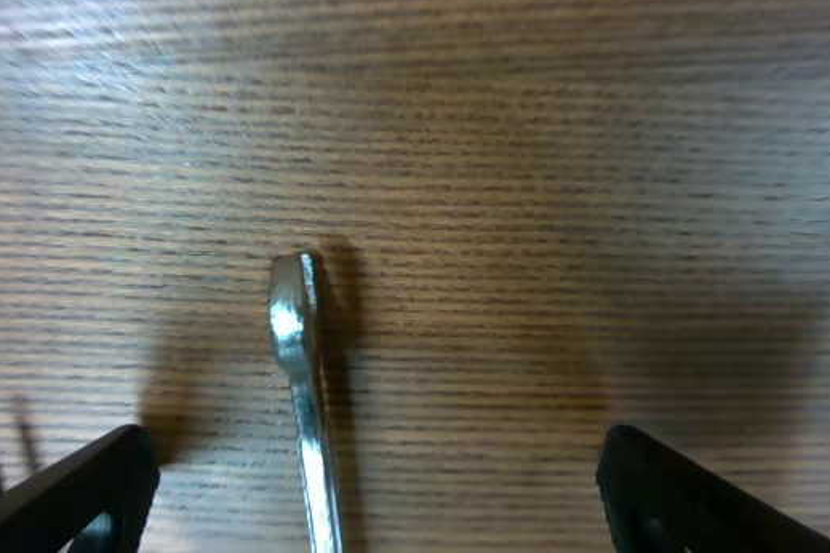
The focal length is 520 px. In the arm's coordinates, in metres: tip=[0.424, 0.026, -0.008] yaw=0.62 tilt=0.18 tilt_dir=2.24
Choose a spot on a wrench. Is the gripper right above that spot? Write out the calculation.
Wrench: pixel (293, 272)
Where the gripper would land: (377, 428)
Error right in the picture: about -0.015 m
Error up in the picture: about 0.034 m
Picture right, in the arm's axes = (cos(yaw), sin(yaw)) = (cos(0.62), sin(0.62)) = (0.814, 0.581)
Picture up, in the arm's axes = (-sin(yaw), cos(yaw)) = (-0.581, 0.814)
Move = error right * picture right + error up * picture up = -0.015 * (0.814, 0.581) + 0.034 * (-0.581, 0.814) = (-0.032, 0.019) m
Target = tip + move = (0.424, 0.026) + (-0.032, 0.019) = (0.392, 0.045) m
Distance to move = sqrt((-0.032)^2 + 0.019^2) = 0.037 m
Lined up (within 0.02 m)? 0.037 >= 0.02, so no
